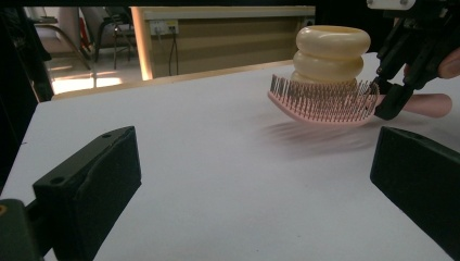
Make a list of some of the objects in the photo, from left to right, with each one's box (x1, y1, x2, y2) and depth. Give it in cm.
- wooden desk: [2, 65, 460, 261], 21.7 cm
- chair: [35, 7, 90, 70], 272.8 cm
- chair: [80, 7, 135, 69], 320.7 cm
- wooden desk: [131, 7, 315, 80], 145.2 cm
- white power outlet: [150, 20, 179, 35], 143.5 cm
- cream stacked ring object: [291, 25, 370, 84], 32.3 cm

